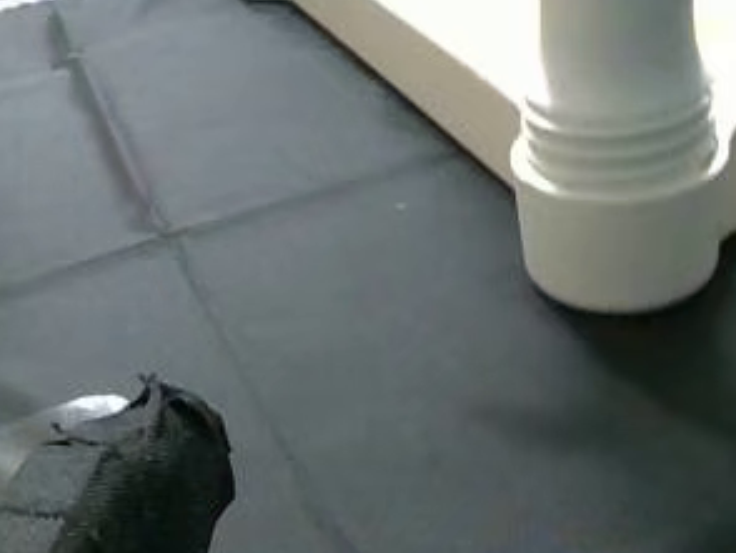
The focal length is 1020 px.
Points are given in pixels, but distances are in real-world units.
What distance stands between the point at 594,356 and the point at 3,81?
33.6cm

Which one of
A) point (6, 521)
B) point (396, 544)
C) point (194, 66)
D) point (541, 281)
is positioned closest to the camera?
point (6, 521)

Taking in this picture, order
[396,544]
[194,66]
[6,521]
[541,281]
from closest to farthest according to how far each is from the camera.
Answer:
1. [6,521]
2. [396,544]
3. [541,281]
4. [194,66]

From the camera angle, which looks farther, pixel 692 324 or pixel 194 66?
pixel 194 66

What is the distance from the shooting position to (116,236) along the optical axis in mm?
346

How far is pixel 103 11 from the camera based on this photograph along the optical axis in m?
0.548

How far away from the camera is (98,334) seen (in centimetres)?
30.0

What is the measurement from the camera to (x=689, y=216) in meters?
0.252

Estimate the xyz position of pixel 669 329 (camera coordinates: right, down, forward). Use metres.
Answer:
(0.078, 0.014, 0.256)

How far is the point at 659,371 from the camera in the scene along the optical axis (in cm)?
24.3

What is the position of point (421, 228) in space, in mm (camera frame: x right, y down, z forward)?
(17, -14, 319)

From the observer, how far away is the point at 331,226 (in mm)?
329

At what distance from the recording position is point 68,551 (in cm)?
7.3

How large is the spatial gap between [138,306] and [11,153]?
0.139m

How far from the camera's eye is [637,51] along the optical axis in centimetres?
23.4

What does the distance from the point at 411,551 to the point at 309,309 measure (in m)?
0.098

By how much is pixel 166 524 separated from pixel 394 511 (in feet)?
0.453

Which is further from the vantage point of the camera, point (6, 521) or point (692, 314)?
point (692, 314)

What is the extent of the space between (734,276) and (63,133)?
276 mm

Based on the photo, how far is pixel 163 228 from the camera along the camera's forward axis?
13.61 inches

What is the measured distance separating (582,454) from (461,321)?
0.061m

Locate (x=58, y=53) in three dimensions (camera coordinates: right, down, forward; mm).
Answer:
(-146, -105, 502)

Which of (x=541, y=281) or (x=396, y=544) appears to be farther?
(x=541, y=281)
